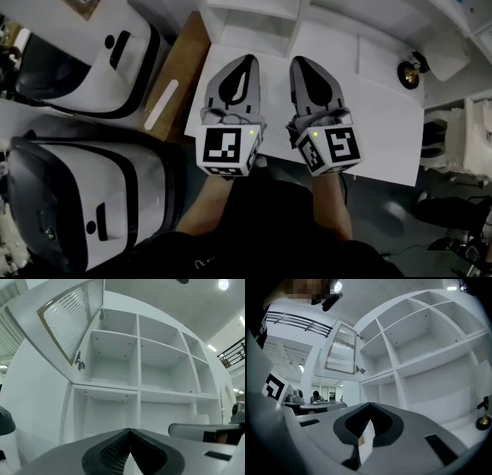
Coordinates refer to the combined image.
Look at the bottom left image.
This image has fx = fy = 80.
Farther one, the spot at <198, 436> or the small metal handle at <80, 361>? The small metal handle at <80, 361>
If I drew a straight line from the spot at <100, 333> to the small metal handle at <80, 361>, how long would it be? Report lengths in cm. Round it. Around 22 centimeters
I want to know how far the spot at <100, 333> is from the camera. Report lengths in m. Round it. Around 0.46 meters
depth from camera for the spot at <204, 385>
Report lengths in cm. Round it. Around 54 centimeters
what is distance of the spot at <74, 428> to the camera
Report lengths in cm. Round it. Around 29 centimeters
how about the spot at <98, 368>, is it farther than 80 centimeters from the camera No
